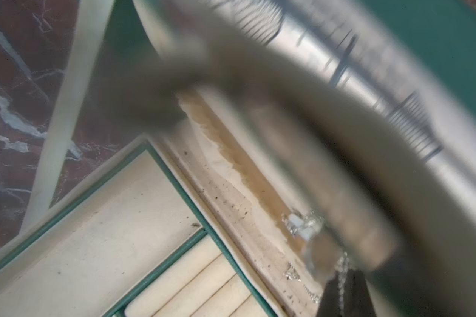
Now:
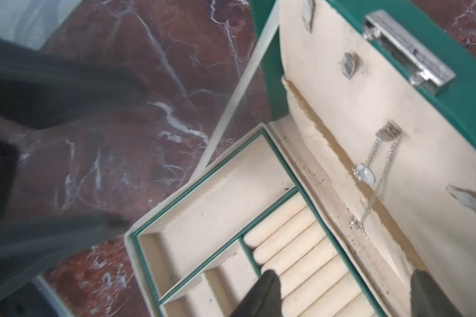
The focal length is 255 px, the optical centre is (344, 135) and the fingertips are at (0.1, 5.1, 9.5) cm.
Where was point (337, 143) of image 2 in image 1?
[259, 175]
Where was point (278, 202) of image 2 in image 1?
[180, 250]
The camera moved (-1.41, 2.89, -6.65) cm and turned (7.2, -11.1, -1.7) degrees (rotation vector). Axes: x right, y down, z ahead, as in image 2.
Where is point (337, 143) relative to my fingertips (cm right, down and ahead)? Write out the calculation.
In image 1: (259, 175)
Lens distortion: small
Corrected for the turn = (259, 175) rotated by (-7.2, 11.1, 1.7) degrees = (308, 204)
Shift in y = 204 - 143 = 61 px
Pixels from centre = 204 - 135 = 69 px
Depth = (focal length * move down - pixels from centre * move ahead) / shift = (255 * 2.89 - 69 * (-6.65)) / 61 = (736.95 - (-458.85)) / 61 = 1195.8 / 61 = 19.6 cm
Right of the camera = (x - centre x) * depth / focal length = (337 - 344) * 19.6 / 255 = -0.5 cm
Down from the camera = (y - centre y) * depth / focal length = (143 - 135) * 19.6 / 255 = 0.6 cm
From the fingertips = (right, down, depth) - fingertips = (-0.5, 0.6, 19.6) - (0.1, 5.1, 9.5) = (-0.6, -4.5, 10.1) cm
Between the fingers? no
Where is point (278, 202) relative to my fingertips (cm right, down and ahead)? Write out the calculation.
In image 1: (180, 250)
Lens distortion: small
Corrected for the turn = (180, 250) rotated by (-7.2, 11.1, 1.7) degrees = (232, 273)
Shift in y = 273 - 202 = 71 px
Pixels from centre = 273 - 135 = 138 px
Depth = (focal length * move down - pixels from centre * move ahead) / shift = (255 * 2.89 - 138 * (-6.65)) / 71 = (736.95 - (-917.7)) / 71 = 1654.65 / 71 = 23.3 cm
Right of the camera: about -6.0 cm
Down from the camera: about 5.7 cm
From the fingertips = (right, down, depth) - fingertips = (-6.0, 5.7, 23.3) - (0.1, 5.1, 9.5) = (-6.1, 0.6, 13.8) cm
Between the fingers? no
